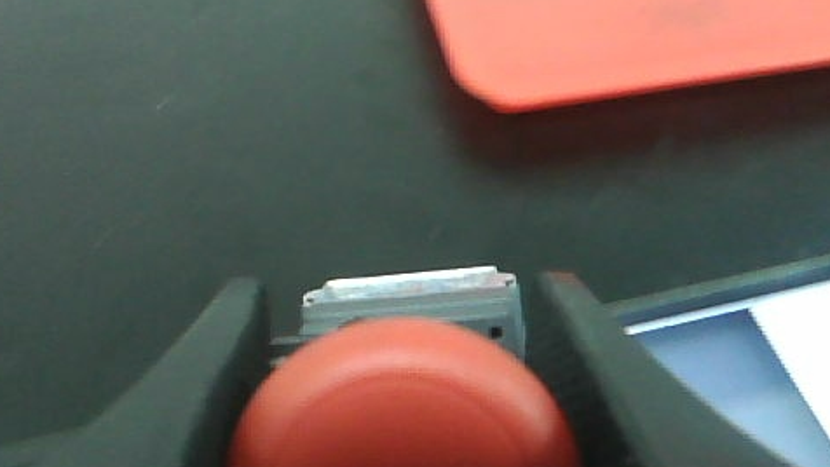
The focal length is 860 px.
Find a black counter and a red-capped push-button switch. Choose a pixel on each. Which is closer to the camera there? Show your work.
Black counter: pixel (128, 89), depth ≈ 52.7 cm
Red-capped push-button switch: pixel (407, 446), depth ≈ 8.9 cm
Compare the depths: 8.9 < 52.7
Answer: red-capped push-button switch
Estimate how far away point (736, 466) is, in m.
0.075
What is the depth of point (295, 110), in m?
0.512
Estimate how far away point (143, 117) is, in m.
0.509
